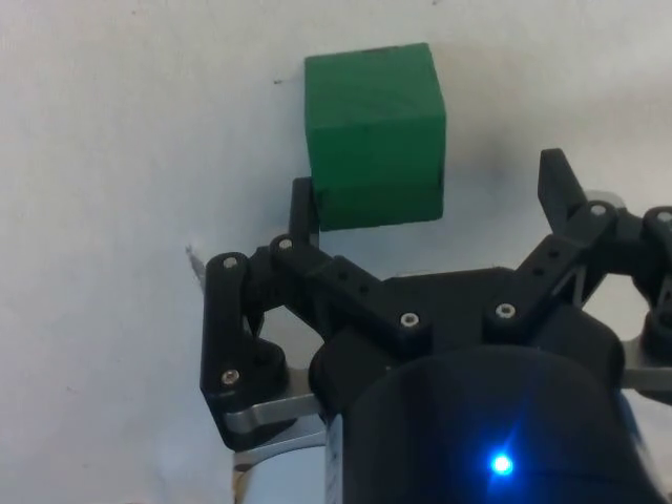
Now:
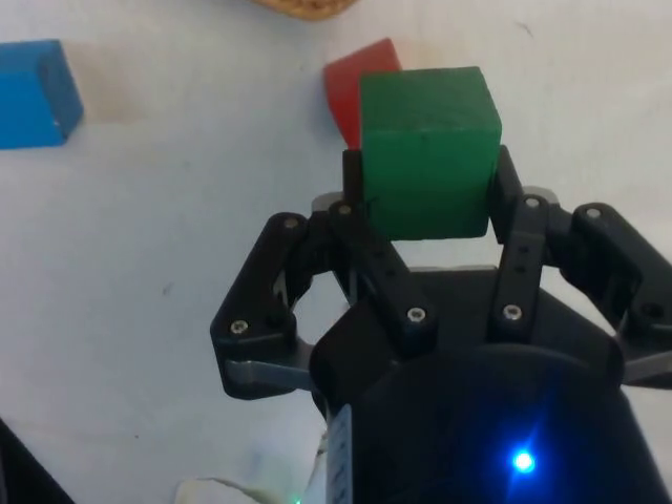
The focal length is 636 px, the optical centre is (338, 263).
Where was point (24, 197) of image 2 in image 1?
out of view
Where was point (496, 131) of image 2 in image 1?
moved
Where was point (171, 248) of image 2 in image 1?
out of view
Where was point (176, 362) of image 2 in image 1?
out of view
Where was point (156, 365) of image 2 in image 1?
out of view
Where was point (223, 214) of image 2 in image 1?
out of view
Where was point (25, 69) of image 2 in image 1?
out of view
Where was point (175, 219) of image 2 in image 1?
out of view
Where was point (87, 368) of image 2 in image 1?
out of view
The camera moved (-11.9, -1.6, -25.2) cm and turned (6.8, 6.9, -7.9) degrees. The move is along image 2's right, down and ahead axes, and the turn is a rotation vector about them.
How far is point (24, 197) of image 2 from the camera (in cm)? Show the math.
Match in image 1: out of view, so can't triangulate
Estimated depth ≈ 48.5 cm
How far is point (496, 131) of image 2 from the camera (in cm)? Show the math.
Match in image 1: it moved, so can't triangulate
Estimated depth ≈ 19.3 cm
